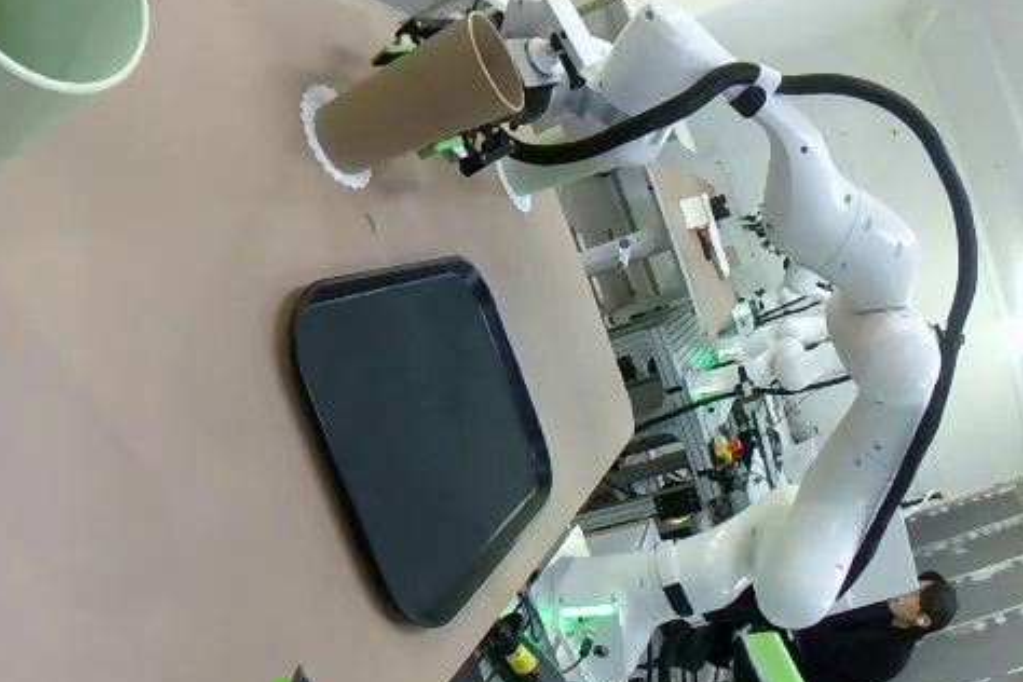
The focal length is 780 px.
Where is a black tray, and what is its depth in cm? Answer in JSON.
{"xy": [419, 404], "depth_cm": 63.9}
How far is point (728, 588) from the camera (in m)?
1.008
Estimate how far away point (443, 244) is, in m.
0.771
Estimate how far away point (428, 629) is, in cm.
55.0
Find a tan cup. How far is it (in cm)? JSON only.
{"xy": [458, 85], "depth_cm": 56.1}
